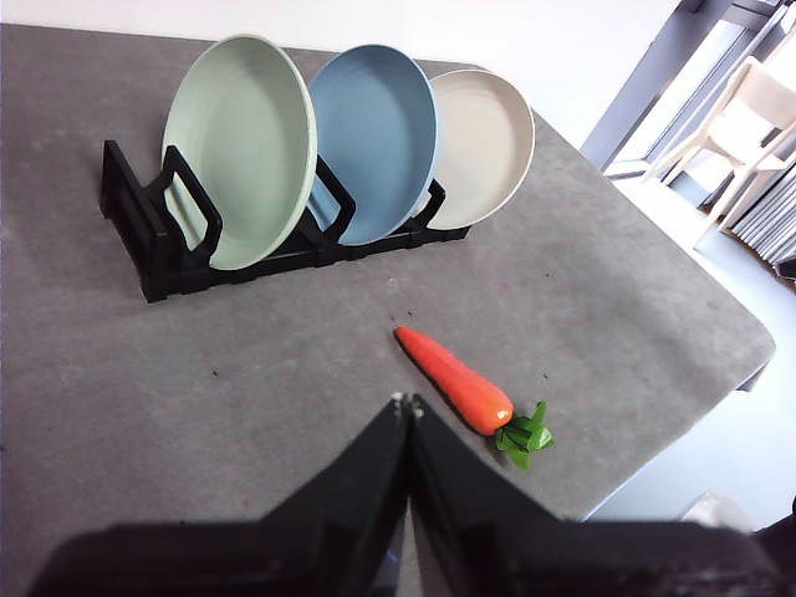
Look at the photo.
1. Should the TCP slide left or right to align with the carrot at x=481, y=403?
right
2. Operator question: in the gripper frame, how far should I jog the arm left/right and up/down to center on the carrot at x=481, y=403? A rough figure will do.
7 centimetres to the right, 20 centimetres down
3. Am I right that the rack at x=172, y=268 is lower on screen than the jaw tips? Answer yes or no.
no
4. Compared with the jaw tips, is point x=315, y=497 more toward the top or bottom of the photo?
bottom
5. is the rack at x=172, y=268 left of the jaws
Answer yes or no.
yes
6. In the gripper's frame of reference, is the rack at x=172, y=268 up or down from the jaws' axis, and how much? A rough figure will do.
7 centimetres down
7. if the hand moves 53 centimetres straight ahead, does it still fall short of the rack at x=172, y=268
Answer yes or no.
no
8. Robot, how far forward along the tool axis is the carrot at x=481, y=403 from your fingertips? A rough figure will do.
around 33 centimetres
